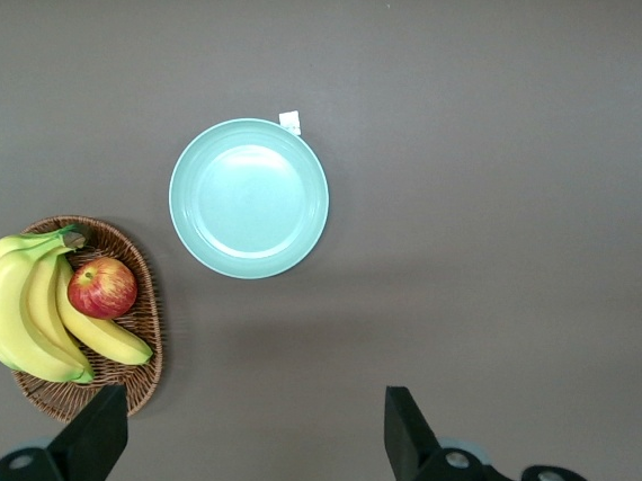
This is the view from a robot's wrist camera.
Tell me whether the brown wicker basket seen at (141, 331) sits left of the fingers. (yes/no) yes
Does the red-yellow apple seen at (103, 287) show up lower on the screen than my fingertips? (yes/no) No.
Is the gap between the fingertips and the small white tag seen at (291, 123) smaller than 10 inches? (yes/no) no
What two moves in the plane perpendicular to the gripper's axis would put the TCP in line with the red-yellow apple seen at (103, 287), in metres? In the tool frame, pointing the fingers straight at the red-yellow apple seen at (103, 287) calls for a shift of 0.204 metres to the left and 0.036 metres down.
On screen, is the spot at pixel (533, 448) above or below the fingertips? The spot at pixel (533, 448) appears below the fingertips in the frame.
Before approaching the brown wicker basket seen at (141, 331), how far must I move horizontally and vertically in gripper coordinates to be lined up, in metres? To line the gripper up with the brown wicker basket seen at (141, 331) in its own frame, it should move 0.179 metres to the left and 0.106 metres down.
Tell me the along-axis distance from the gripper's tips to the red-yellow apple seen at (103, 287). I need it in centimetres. 34.5 centimetres forward.
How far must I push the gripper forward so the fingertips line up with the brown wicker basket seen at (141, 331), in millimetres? 398 millimetres more.
